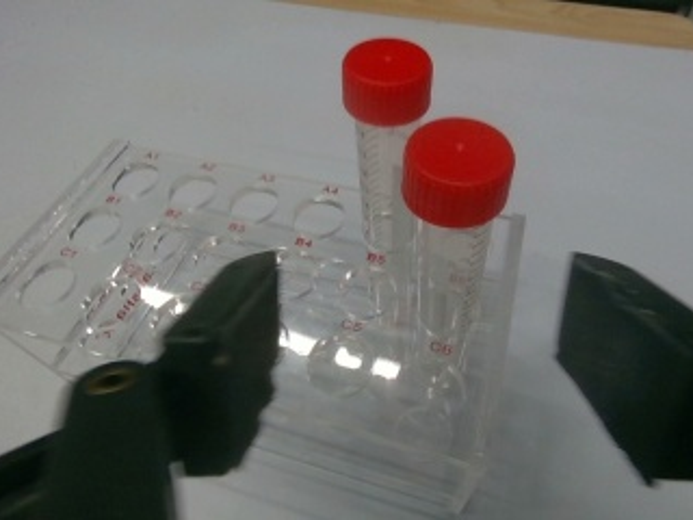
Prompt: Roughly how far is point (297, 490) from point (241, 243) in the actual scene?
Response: 9.3 centimeters

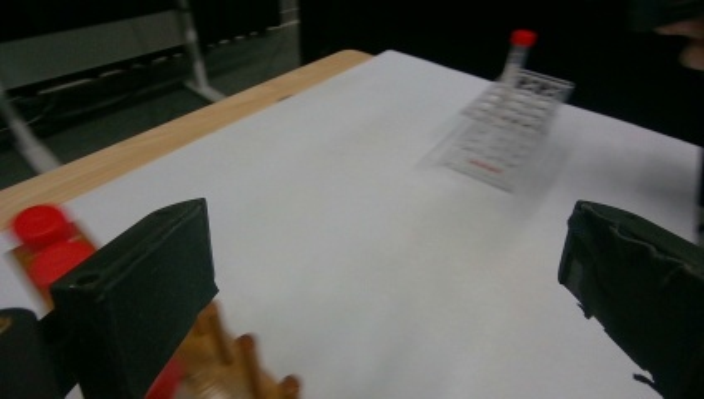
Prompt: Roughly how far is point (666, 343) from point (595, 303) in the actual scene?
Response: 1.5 centimeters

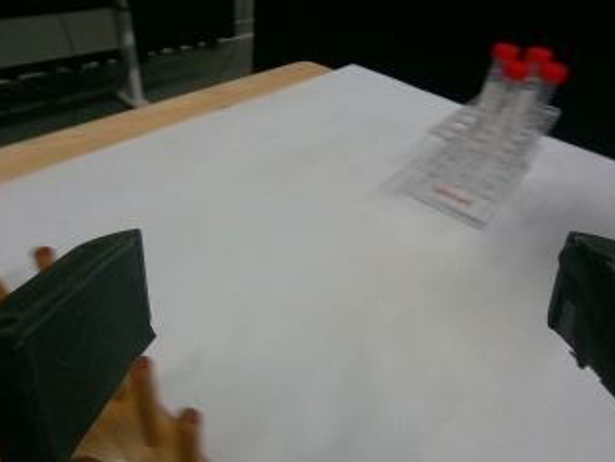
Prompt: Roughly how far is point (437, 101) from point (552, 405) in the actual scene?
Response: 46.8 centimeters

